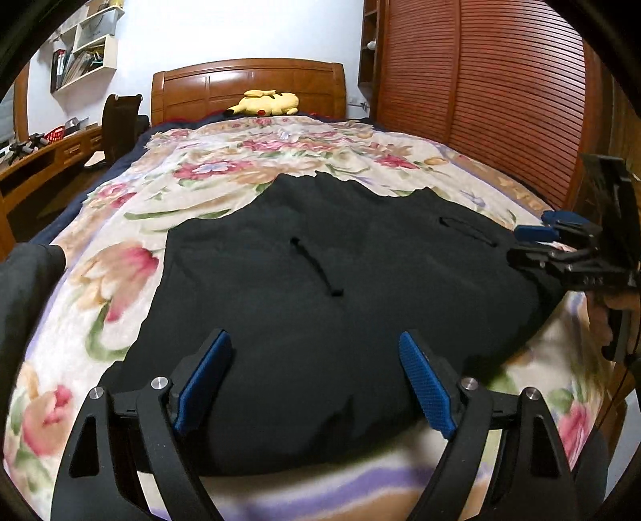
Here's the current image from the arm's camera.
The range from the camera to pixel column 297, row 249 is 6.8 inches.
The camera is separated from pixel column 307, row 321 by 4.6 inches.
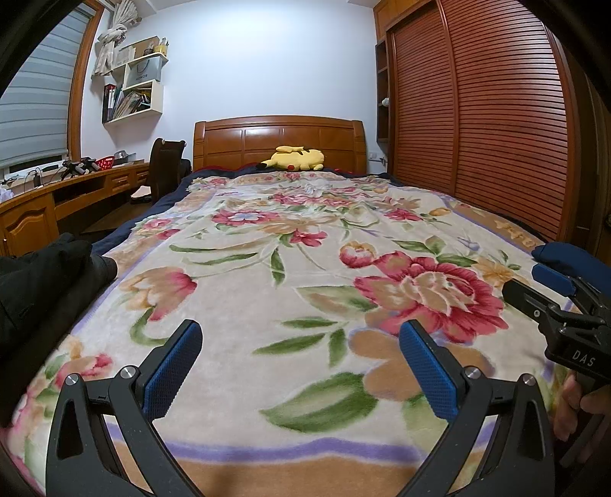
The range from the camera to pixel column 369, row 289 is 13.1 inches.
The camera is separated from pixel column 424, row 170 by 46.6 inches.
